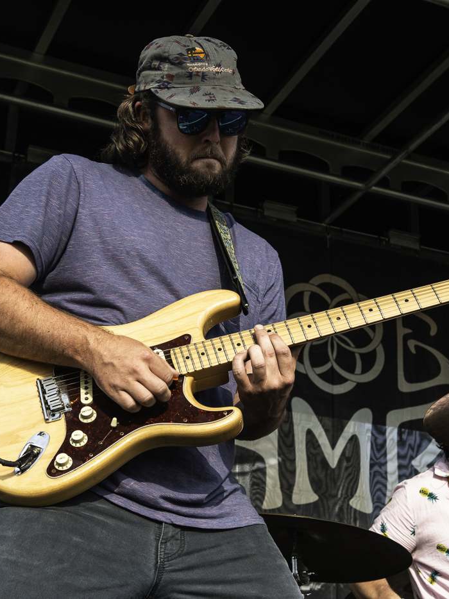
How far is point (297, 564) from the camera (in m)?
3.99
